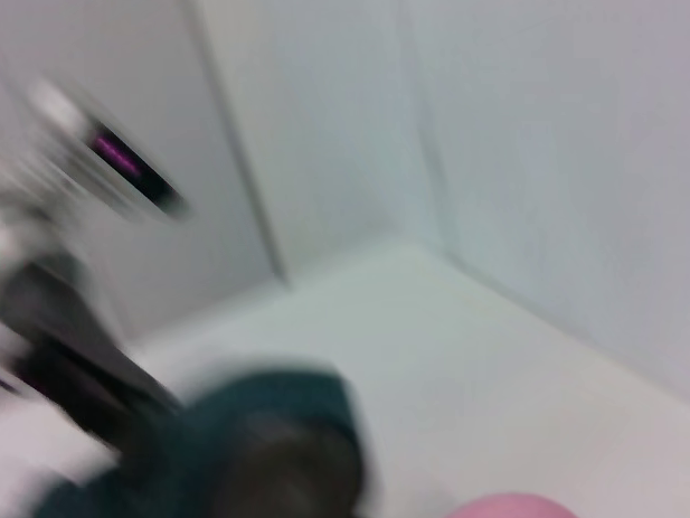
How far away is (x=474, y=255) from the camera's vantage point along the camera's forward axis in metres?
0.72

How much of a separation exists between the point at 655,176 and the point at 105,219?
1.26m

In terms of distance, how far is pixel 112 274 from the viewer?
5.088ft

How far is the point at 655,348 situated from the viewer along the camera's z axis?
0.54 m

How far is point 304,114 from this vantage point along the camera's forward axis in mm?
999

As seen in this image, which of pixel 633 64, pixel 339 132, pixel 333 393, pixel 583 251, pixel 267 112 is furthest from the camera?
pixel 267 112

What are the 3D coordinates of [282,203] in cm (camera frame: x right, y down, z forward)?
(-12.0, -10.7, 129.8)

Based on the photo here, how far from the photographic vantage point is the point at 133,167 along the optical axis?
43.8 centimetres

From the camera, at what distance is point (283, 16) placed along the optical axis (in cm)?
91.1

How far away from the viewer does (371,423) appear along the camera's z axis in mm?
580

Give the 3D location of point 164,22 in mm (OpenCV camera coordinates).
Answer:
(-358, -470, 1363)

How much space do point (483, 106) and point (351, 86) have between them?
251 mm

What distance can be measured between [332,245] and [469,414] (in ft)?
1.98

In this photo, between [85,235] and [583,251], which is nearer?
[583,251]

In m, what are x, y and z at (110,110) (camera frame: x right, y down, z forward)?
(-0.480, -0.305, 1.402)

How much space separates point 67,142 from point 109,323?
1.25m

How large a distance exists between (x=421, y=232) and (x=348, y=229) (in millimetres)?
237

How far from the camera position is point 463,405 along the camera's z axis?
0.57m

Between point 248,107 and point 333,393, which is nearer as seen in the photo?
point 333,393

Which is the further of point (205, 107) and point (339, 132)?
point (205, 107)

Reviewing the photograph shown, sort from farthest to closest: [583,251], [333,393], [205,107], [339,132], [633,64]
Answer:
[205,107], [339,132], [583,251], [633,64], [333,393]

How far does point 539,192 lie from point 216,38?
856mm

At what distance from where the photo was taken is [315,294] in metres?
0.79
